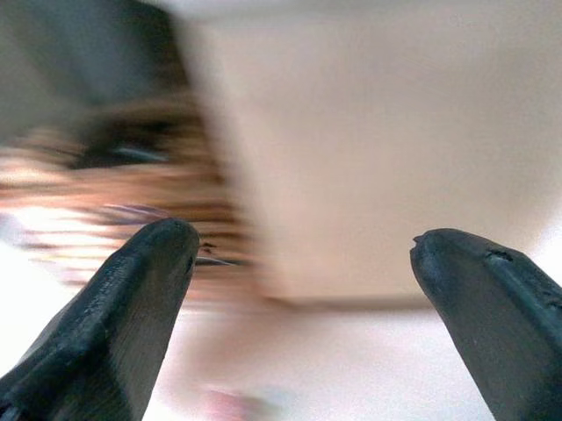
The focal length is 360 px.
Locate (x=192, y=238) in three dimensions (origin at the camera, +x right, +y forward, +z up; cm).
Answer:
(-2.4, 10.0, -0.8)

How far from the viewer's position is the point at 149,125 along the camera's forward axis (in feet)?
2.66

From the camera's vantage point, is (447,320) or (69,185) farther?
(69,185)

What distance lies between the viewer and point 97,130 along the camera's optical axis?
0.83 meters

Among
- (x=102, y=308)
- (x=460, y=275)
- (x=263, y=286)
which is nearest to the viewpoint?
(x=102, y=308)

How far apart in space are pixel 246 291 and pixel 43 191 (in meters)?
0.58

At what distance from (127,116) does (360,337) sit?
76.7cm

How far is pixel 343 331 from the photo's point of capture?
906 millimetres

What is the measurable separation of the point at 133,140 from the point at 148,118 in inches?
2.90

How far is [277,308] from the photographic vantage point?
0.95 metres

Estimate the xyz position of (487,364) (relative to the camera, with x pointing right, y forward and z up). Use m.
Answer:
(0.044, 0.075, -0.033)

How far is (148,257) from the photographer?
0.242ft

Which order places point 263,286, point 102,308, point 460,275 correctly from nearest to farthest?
point 102,308, point 460,275, point 263,286

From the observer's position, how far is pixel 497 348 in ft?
0.23

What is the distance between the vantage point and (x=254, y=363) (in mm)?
901

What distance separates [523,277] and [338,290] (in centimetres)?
75.3

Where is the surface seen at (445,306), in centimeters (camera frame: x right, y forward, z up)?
(4.2, 8.9, -2.5)

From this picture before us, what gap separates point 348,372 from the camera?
2.774ft

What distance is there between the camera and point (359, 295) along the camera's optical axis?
792 mm

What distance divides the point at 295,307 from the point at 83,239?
59.3cm

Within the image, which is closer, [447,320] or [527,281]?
[527,281]

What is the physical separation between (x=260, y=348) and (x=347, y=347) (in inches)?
8.74
